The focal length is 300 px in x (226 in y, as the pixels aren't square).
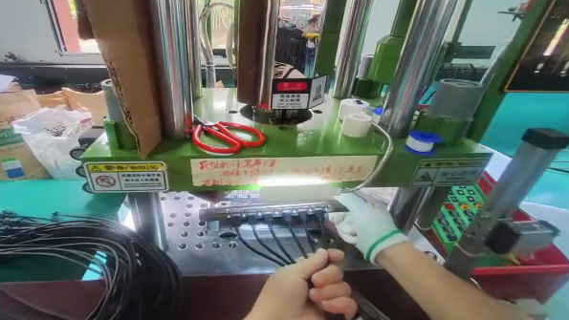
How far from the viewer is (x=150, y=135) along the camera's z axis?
301 mm

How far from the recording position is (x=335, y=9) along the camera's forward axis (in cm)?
32.3

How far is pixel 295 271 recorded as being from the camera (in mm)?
329

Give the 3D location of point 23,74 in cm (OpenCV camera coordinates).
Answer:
(-161.7, -67.7, 155.8)

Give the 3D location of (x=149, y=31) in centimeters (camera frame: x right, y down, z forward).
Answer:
(-12.6, -15.7, 24.1)

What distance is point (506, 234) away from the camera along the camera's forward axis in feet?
1.288

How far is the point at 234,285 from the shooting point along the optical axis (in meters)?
0.433

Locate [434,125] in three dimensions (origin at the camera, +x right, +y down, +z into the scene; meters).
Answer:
(0.167, -0.055, 0.362)

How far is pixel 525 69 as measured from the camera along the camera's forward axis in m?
0.332

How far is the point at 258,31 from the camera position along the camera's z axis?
365 mm

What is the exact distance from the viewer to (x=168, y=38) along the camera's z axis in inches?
9.69

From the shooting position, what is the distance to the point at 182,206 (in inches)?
21.68
